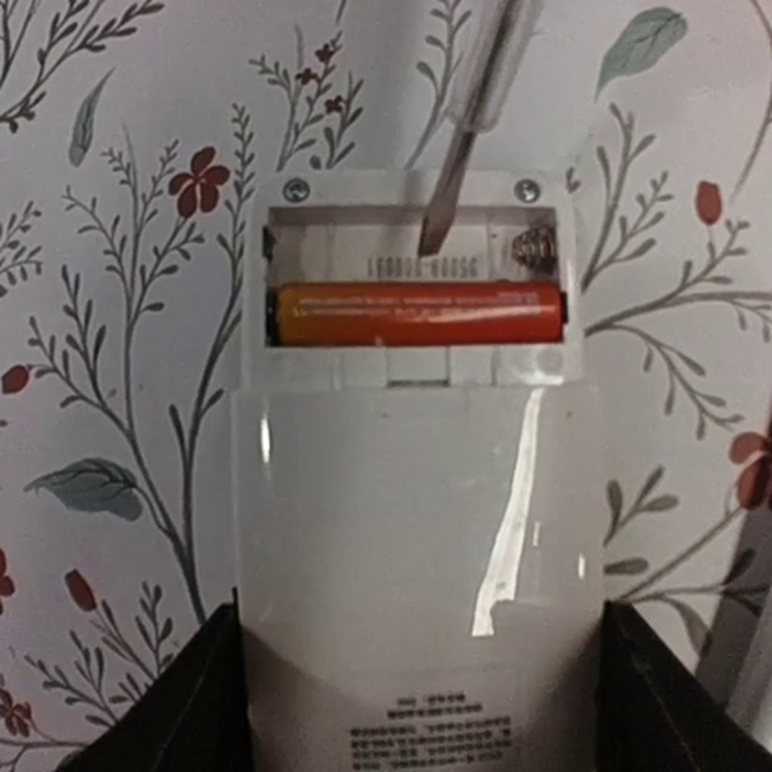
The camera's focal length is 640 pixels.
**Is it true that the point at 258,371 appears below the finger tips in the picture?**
No.

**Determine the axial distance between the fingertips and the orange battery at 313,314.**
1.9 centimeters.

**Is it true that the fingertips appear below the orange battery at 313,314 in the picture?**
Yes.

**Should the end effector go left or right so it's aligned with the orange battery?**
Left.

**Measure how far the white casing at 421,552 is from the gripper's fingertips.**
2.1 centimeters.

